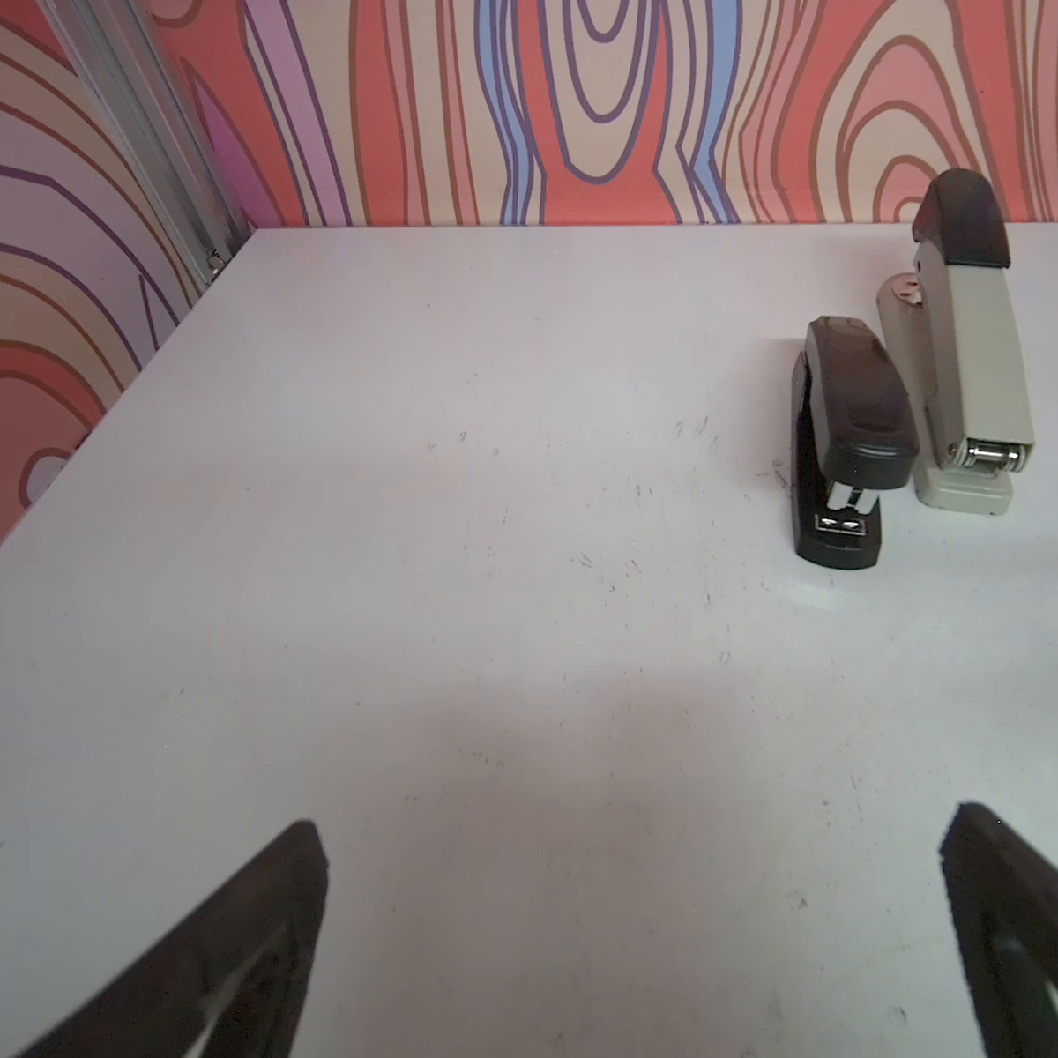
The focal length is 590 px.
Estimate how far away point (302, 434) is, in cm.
26.3
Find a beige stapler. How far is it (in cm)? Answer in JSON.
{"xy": [945, 310], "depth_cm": 24.0}
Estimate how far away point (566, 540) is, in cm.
22.3
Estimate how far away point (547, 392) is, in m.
0.28
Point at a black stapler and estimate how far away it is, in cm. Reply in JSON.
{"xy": [851, 416], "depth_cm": 19.2}
